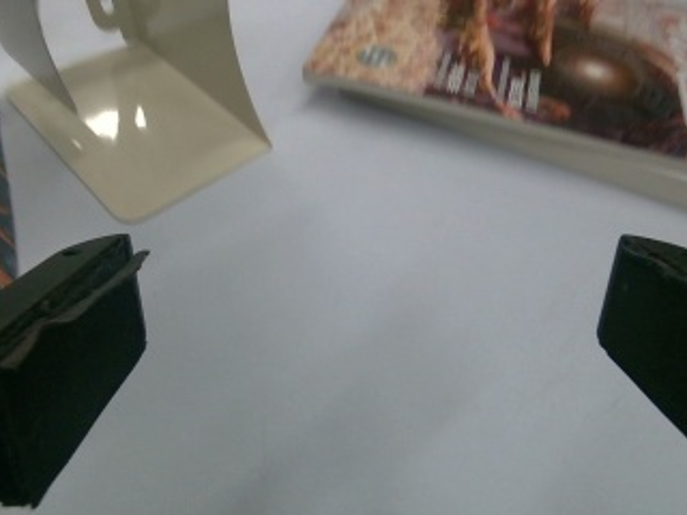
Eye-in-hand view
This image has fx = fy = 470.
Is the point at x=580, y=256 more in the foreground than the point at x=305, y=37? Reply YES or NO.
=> YES.
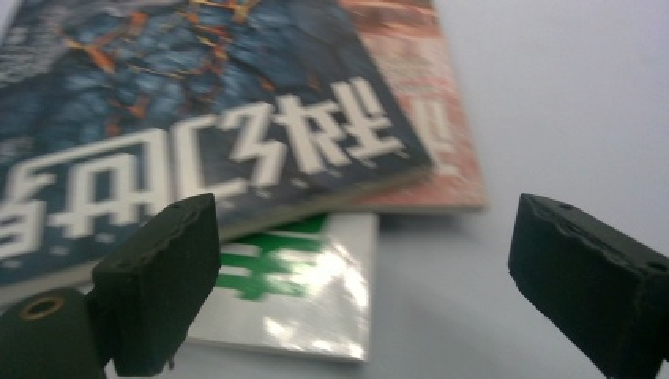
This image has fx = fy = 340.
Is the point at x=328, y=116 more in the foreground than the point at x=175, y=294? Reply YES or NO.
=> NO.
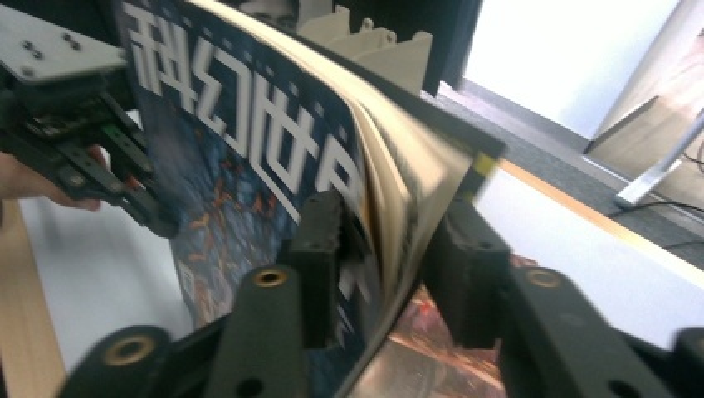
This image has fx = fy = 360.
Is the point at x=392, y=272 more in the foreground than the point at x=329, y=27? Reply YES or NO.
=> YES.
